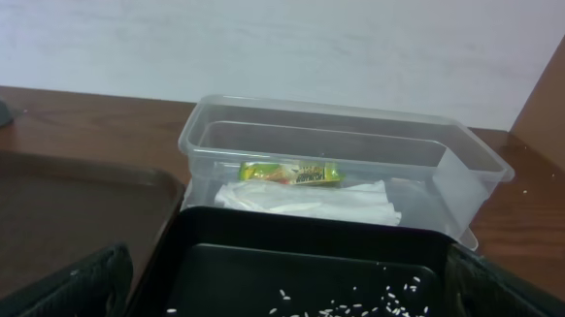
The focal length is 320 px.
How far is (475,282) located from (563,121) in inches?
25.93

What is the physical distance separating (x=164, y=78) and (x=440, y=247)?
0.52 m

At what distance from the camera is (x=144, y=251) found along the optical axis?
0.965 ft

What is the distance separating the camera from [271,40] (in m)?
0.55

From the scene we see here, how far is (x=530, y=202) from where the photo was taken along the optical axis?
1.468ft

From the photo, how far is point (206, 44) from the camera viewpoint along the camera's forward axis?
54.8 centimetres

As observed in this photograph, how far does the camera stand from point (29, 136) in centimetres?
43.9

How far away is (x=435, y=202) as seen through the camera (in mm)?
398

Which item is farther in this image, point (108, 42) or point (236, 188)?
point (108, 42)

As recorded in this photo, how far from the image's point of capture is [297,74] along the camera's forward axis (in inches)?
22.97

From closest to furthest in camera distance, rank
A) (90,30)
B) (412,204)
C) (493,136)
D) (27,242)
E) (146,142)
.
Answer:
(27,242)
(412,204)
(146,142)
(90,30)
(493,136)

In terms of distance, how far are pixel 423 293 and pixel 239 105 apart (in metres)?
0.28

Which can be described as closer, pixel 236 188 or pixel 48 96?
pixel 236 188

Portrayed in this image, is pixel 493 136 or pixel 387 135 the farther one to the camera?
pixel 493 136

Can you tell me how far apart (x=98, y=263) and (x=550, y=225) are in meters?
0.52

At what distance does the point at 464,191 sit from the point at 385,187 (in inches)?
3.30

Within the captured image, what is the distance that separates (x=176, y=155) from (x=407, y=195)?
12.36 inches

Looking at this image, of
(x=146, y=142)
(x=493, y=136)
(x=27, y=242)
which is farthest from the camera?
(x=493, y=136)

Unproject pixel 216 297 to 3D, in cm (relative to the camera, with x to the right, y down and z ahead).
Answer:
(-5.6, 11.6, 26.3)

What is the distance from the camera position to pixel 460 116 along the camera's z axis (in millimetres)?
645

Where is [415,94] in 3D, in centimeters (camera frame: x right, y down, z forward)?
(26.2, -12.6, 61.5)

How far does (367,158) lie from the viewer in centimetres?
41.6

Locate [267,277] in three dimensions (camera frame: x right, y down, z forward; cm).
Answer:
(-1.4, 10.8, 28.5)
